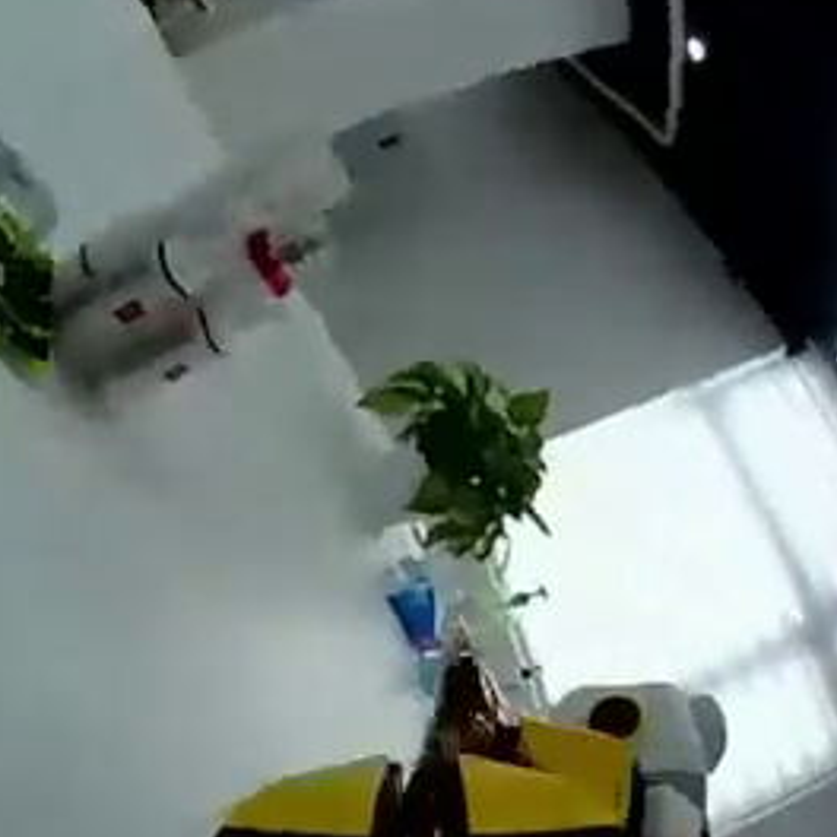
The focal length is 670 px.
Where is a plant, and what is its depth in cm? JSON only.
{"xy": [480, 435], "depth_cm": 114.5}
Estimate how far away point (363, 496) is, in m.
1.19
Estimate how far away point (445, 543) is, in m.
1.33
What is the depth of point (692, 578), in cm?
235.1
